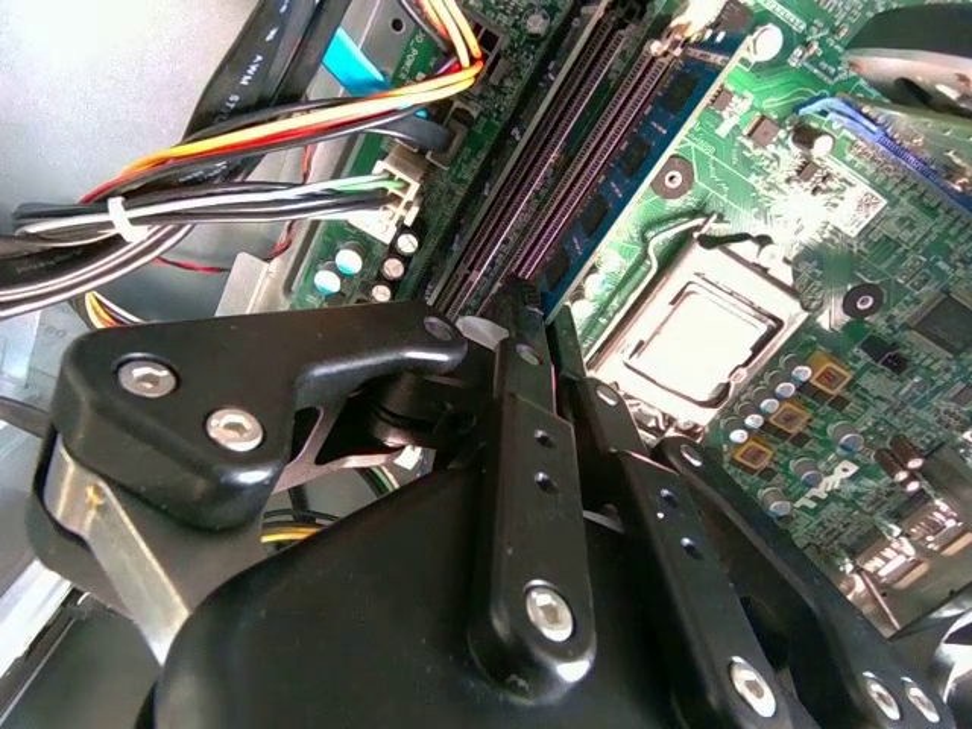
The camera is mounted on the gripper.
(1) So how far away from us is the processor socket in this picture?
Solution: 18.9 cm
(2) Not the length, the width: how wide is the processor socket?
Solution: 5.5 cm
